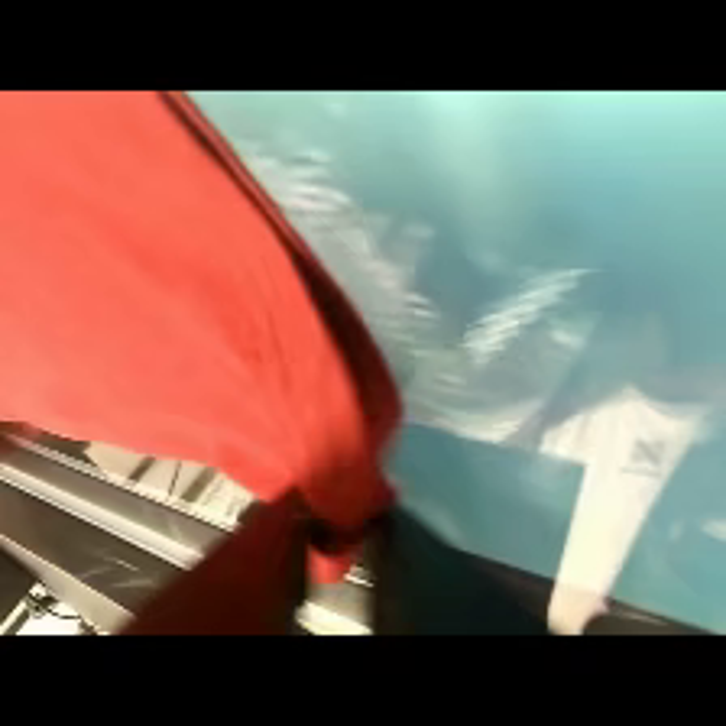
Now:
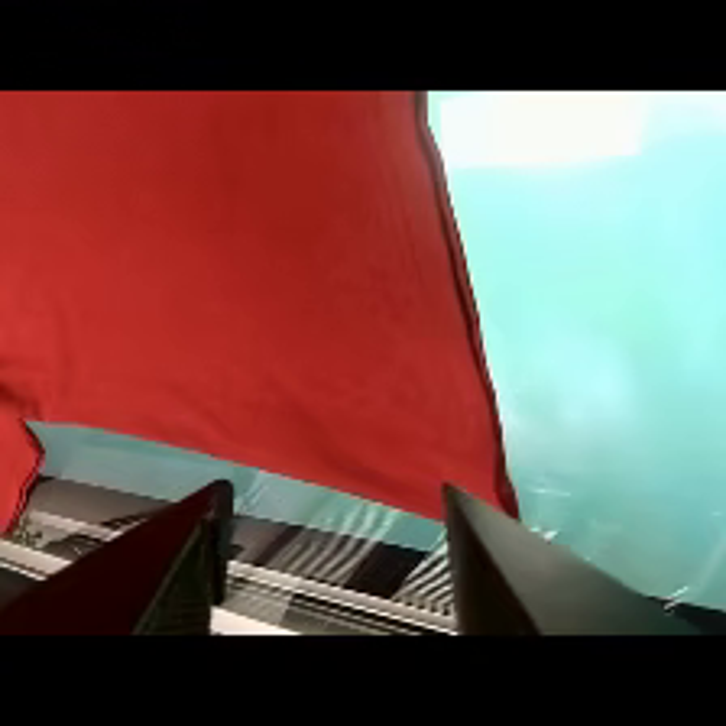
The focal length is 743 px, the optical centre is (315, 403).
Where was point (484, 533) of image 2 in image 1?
on the gripper
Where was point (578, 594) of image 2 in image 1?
on the gripper
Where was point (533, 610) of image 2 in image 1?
on the gripper
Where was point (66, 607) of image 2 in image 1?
on the gripper
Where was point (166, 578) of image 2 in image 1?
on the gripper
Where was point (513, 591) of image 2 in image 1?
on the gripper
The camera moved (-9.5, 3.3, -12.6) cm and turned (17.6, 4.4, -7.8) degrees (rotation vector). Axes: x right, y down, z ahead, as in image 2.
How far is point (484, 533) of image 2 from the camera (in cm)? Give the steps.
Same point in image 1: it moves with the camera, so can't triangulate
Depth ≈ 13.6 cm
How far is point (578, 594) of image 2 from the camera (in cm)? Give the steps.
Same point in image 1: it moves with the camera, so can't triangulate
Depth ≈ 11.1 cm
